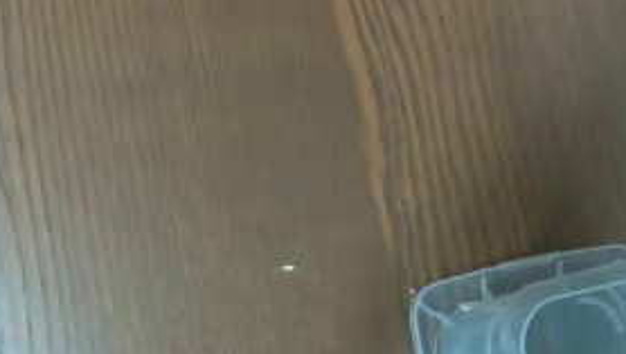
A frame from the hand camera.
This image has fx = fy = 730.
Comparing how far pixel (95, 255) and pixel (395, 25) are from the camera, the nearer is pixel (95, 255).
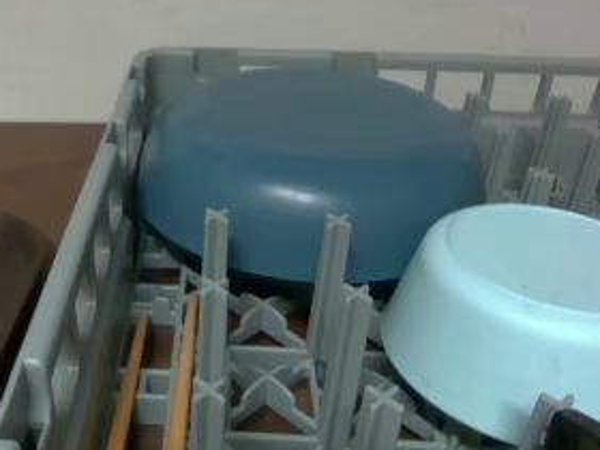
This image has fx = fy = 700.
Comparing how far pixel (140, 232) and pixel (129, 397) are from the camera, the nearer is pixel (129, 397).
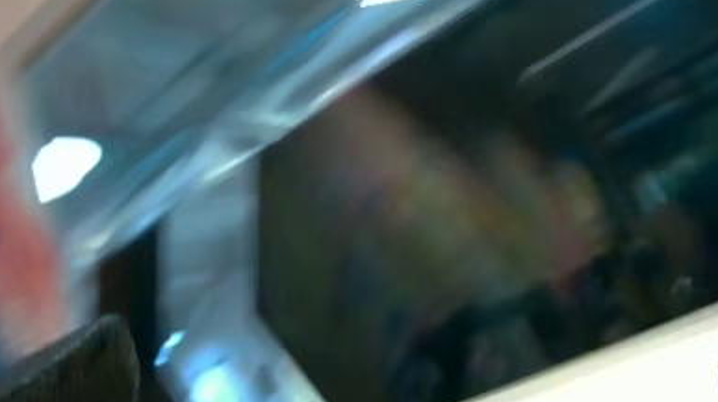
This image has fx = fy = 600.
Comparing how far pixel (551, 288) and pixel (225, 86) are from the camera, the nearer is pixel (225, 86).
